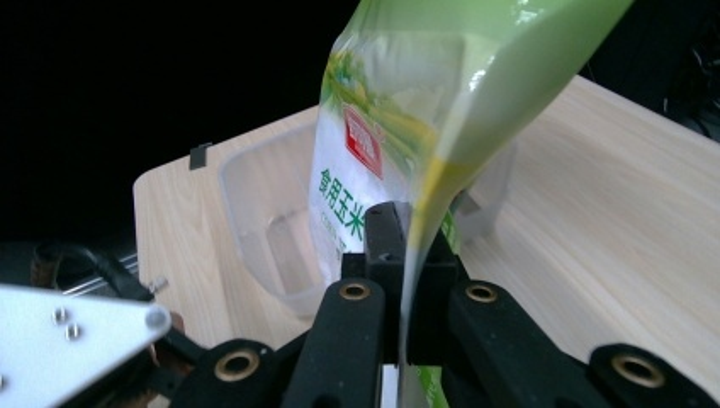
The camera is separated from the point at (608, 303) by 294mm.
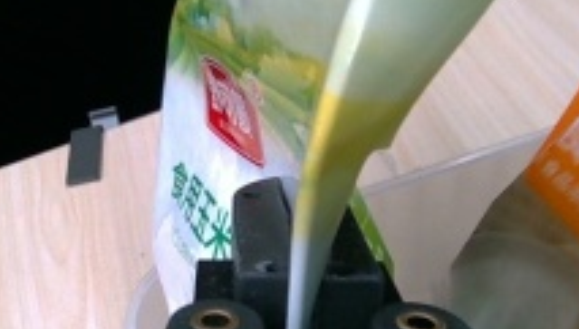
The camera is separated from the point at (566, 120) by 183mm.
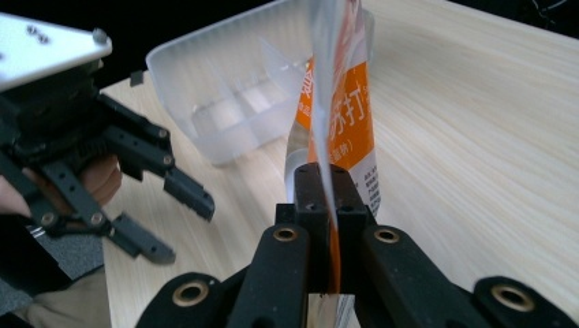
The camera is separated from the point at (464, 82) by 357mm.
